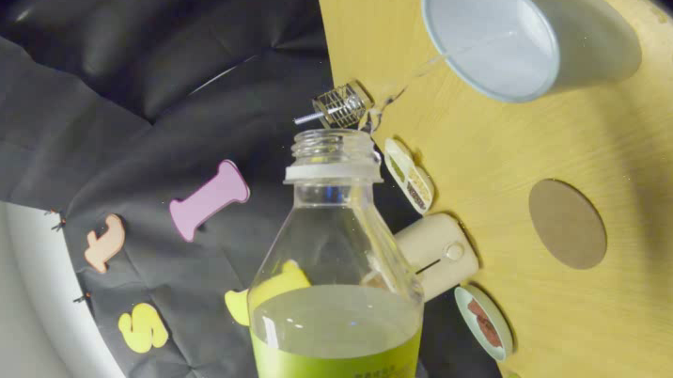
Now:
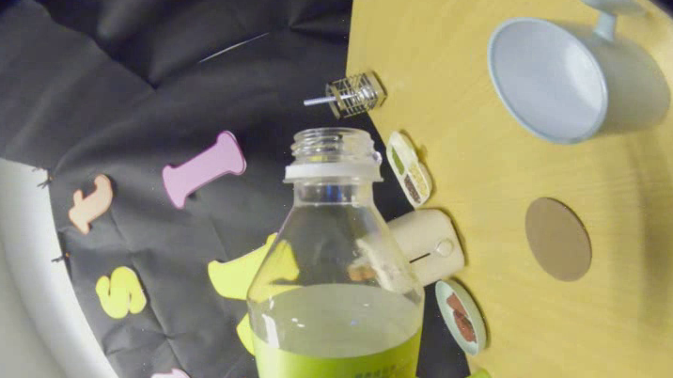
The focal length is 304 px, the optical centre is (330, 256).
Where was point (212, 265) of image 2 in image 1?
[229, 295]
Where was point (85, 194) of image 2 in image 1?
[98, 234]
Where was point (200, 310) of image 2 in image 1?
[222, 340]
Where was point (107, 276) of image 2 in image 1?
[128, 313]
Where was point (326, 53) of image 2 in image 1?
[312, 70]
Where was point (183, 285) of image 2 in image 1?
[202, 316]
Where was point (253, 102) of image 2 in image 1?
[249, 128]
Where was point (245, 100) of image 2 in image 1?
[241, 126]
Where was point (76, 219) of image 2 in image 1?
[92, 260]
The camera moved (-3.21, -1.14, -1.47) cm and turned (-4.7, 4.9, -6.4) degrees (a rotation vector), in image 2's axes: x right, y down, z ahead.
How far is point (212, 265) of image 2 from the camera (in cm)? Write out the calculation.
Same point in image 1: (229, 295)
Lens distortion: too large to triangulate
Estimated depth ≈ 86.9 cm
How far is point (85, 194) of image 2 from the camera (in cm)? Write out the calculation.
Same point in image 1: (98, 234)
Lens distortion: too large to triangulate
Estimated depth ≈ 84.5 cm
